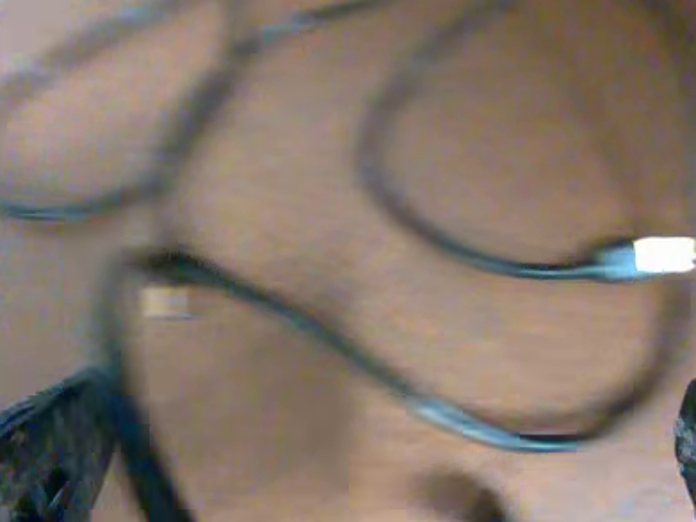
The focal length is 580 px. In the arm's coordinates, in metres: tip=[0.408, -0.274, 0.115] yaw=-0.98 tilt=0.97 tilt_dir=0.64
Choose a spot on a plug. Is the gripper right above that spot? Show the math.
Plug: pixel (659, 259)
Spot straight below the gripper: (424, 482)
Error right in the picture ≈ 0.096 m
Error up in the picture ≈ 0.080 m
Picture right, in the arm's axes = (cos(yaw), sin(yaw)) = (cos(-0.98), sin(-0.98)) = (0.557, -0.830)
Picture up, in the arm's axes = (-sin(yaw), cos(yaw)) = (0.830, 0.557)
Move = error right × picture right + error up × picture up = 0.096 × (0.557, -0.830) + 0.080 × (0.830, 0.557) = (0.120, -0.035) m
Target = tip + move = (0.408, -0.274) + (0.120, -0.035) = (0.528, -0.309) m
Distance to move = √(0.120² + (-0.035)²) = 0.125 m
Lined up (within 0.02 m)? 0.125 ≥ 0.02, so no
